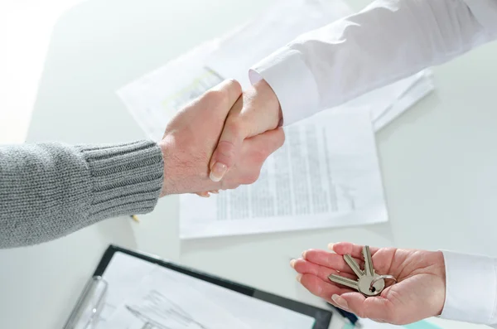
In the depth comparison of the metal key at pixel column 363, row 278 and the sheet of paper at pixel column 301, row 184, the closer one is the metal key.
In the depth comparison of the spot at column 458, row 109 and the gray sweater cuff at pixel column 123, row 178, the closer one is the gray sweater cuff at pixel column 123, row 178.
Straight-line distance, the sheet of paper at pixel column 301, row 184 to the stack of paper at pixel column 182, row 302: 233 millimeters.
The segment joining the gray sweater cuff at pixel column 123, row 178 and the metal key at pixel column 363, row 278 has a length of 311 millimeters.
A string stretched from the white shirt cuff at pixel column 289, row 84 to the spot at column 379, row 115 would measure 172 millimeters.
